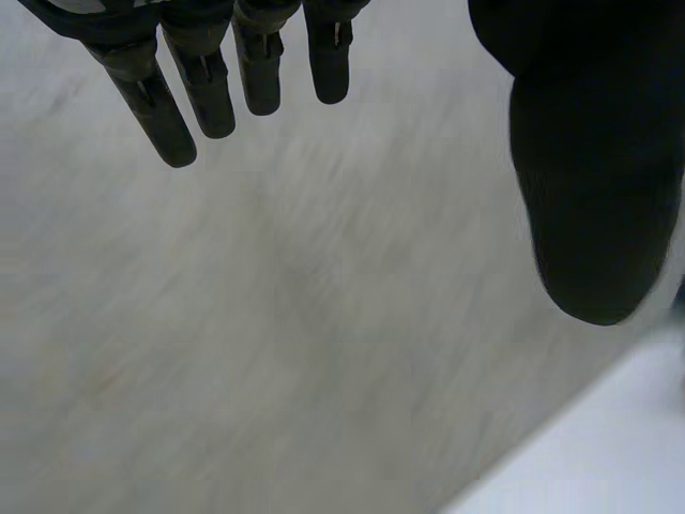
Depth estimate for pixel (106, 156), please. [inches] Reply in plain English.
The z-distance from the camera to pixel (106, 156) is 22.5in.
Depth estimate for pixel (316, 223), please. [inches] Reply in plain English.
The z-distance from the camera to pixel (316, 223) is 25.8in.
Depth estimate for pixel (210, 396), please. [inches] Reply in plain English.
The z-distance from the camera to pixel (210, 396) is 21.9in.
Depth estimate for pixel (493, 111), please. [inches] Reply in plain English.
The z-distance from the camera to pixel (493, 111) is 32.4in.
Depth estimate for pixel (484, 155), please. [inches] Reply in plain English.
The z-distance from the camera to pixel (484, 155) is 31.3in.
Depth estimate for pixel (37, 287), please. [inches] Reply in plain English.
The z-distance from the camera to pixel (37, 287) is 20.3in.
